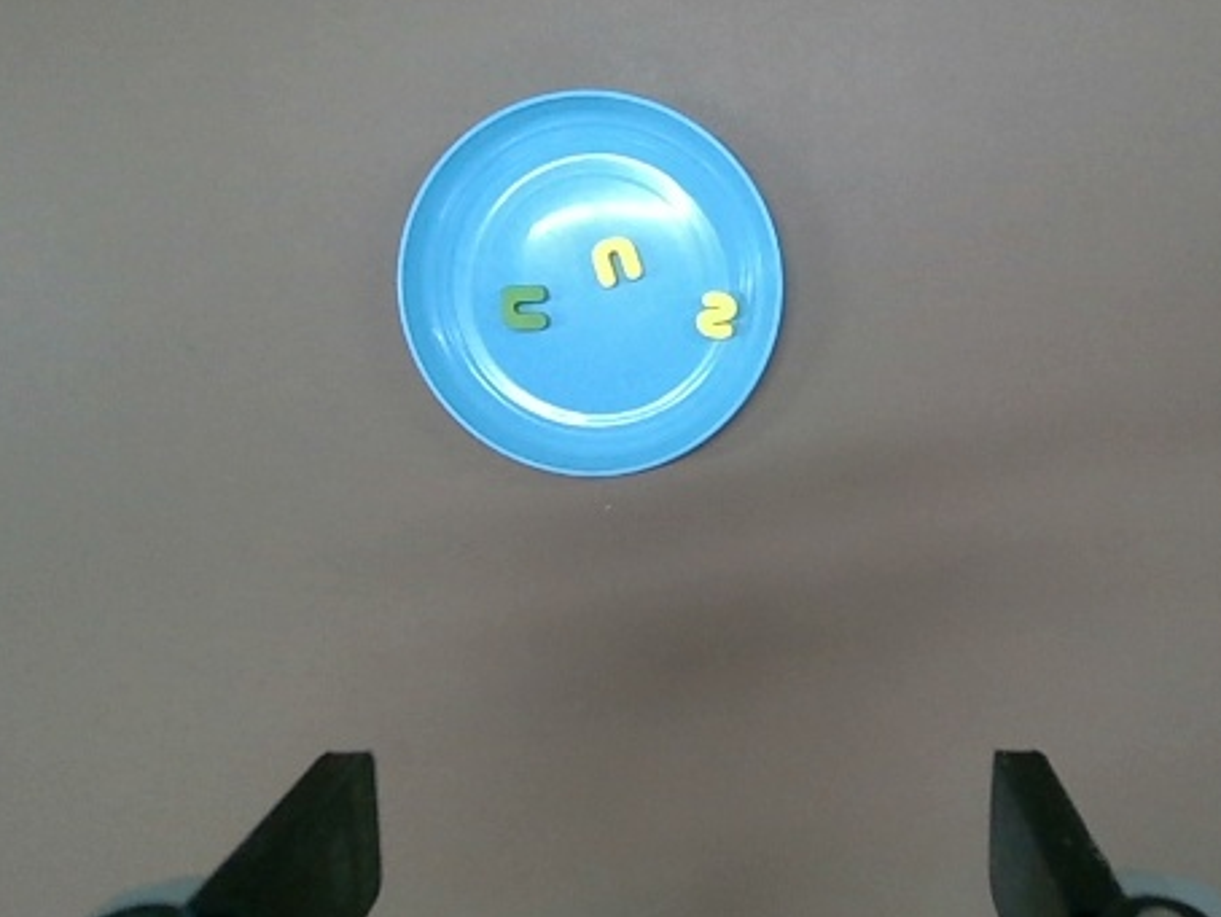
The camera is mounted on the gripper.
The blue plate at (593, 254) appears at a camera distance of 54.9 cm.
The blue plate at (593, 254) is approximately 19.7 cm in width.
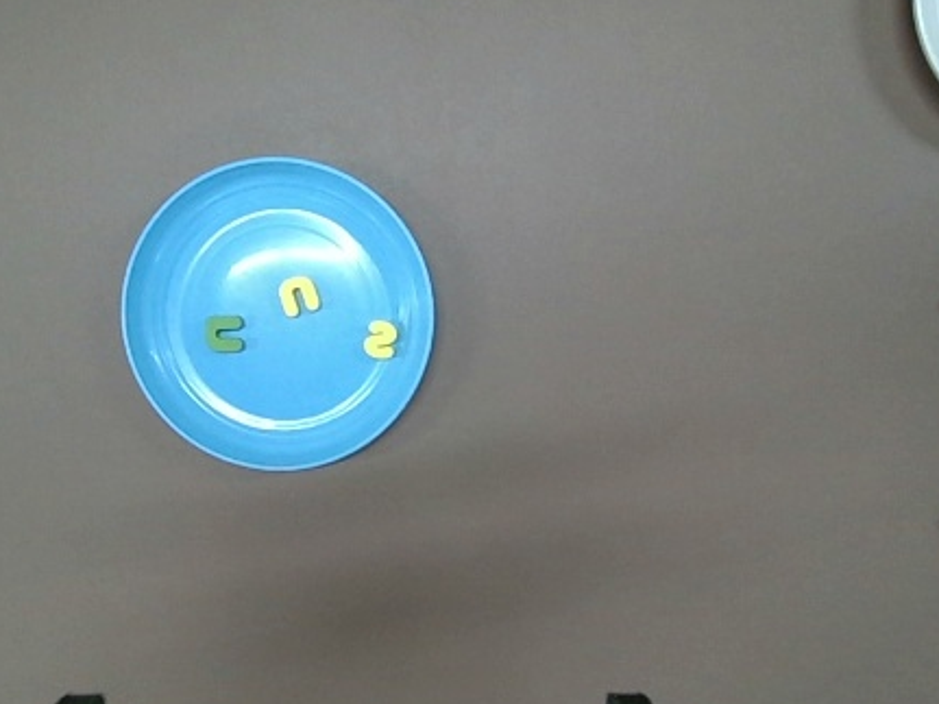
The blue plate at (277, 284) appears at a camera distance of 54.7 cm.
